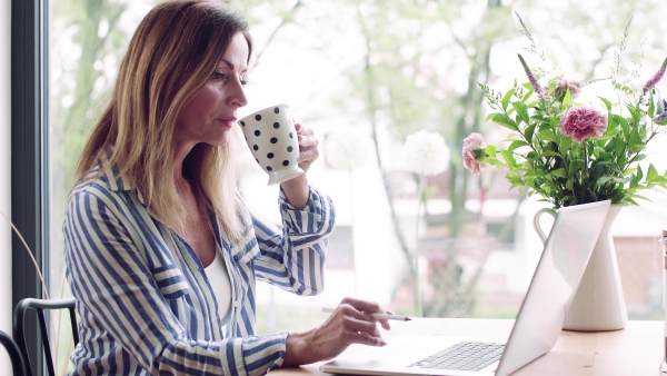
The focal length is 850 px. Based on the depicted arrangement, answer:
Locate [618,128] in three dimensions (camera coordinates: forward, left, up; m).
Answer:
(1.54, -0.51, 0.11)

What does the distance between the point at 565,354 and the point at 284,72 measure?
1.45 meters

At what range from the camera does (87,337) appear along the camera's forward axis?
1507 millimetres

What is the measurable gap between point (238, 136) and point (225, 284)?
37 cm

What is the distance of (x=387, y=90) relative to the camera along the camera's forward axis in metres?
2.49

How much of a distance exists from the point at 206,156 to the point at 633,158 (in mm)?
845

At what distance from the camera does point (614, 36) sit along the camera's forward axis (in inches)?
90.8

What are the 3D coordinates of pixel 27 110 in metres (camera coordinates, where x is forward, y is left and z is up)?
(2.59, 0.93, 0.23)

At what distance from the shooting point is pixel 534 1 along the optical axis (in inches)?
93.5

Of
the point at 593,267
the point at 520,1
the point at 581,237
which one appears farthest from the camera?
the point at 520,1

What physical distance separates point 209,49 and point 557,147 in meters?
0.66

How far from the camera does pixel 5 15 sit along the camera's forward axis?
2555mm

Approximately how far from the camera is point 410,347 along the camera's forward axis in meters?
1.39

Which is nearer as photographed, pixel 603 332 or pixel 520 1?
pixel 603 332

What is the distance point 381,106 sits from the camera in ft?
8.16

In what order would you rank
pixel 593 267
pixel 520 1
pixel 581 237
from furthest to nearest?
pixel 520 1
pixel 593 267
pixel 581 237

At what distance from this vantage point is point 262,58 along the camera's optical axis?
2.56 meters

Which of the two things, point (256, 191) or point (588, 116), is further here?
point (256, 191)

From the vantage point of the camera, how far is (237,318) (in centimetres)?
166

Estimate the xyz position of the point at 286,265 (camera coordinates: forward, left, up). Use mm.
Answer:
(1822, 101, -165)

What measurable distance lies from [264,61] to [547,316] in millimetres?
1555

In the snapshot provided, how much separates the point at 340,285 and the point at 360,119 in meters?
0.51

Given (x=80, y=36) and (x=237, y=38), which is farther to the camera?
(x=80, y=36)
